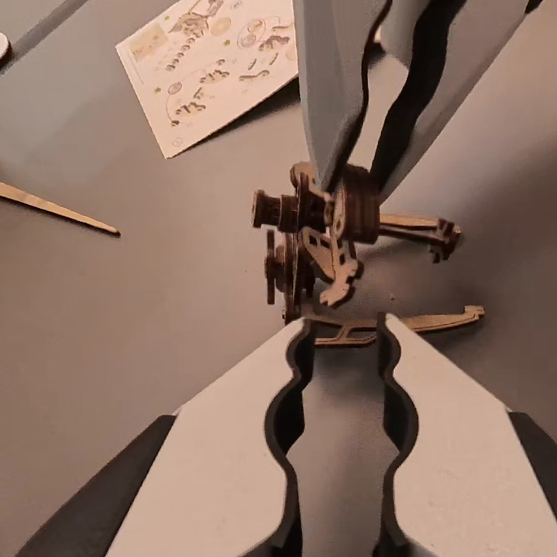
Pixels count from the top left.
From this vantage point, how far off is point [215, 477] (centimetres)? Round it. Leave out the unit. 8
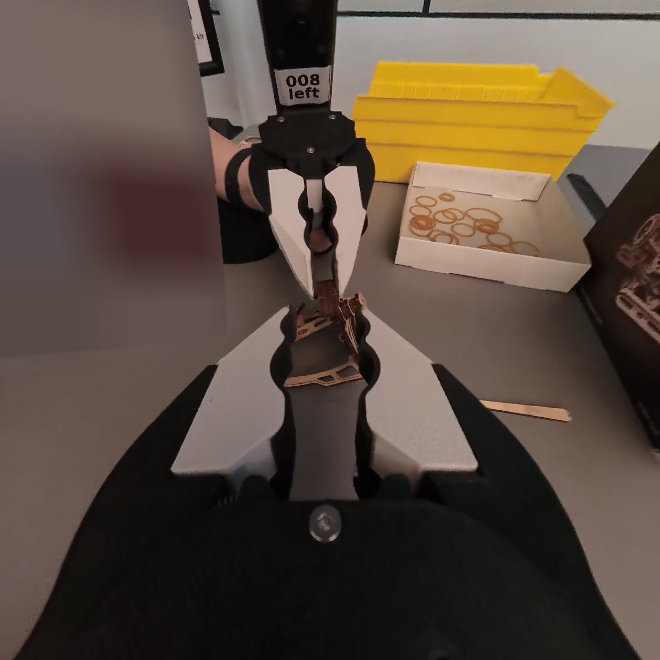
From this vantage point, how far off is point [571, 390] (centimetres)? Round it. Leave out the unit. 21
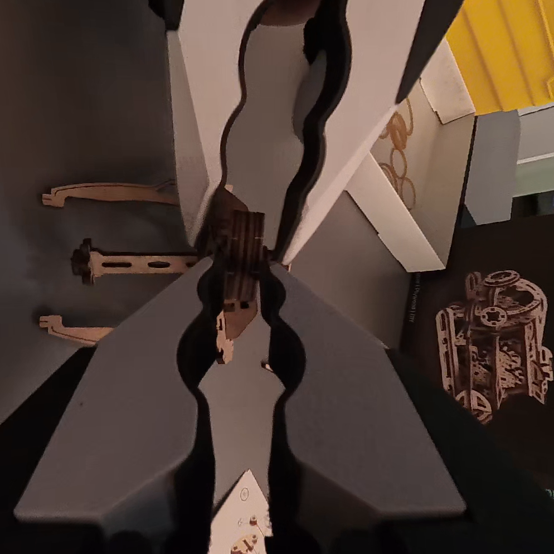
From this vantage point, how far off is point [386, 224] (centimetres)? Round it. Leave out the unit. 35
